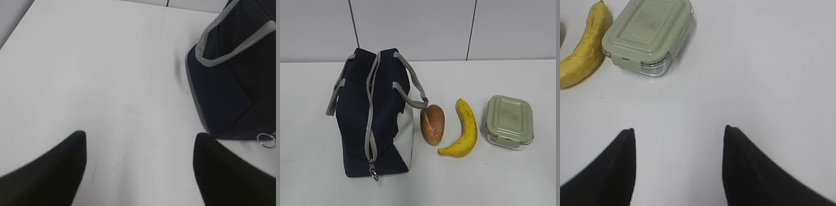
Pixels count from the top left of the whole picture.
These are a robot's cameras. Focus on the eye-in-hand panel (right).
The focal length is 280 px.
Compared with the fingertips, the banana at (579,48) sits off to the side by 14.1 centimetres left.
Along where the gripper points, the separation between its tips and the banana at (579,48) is 31.5 centimetres.
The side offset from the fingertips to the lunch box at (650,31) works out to 3.5 centimetres left.
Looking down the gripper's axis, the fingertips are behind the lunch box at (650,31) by 30.5 centimetres.
